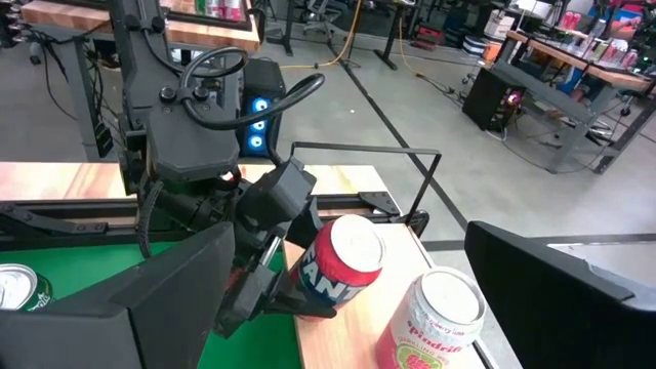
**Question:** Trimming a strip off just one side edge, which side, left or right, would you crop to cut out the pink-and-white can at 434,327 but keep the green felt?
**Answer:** right

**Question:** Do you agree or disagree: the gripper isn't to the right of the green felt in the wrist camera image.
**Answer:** disagree

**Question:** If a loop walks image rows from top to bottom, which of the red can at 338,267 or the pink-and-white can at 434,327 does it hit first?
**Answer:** the red can

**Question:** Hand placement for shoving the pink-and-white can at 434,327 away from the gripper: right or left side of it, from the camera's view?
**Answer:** left

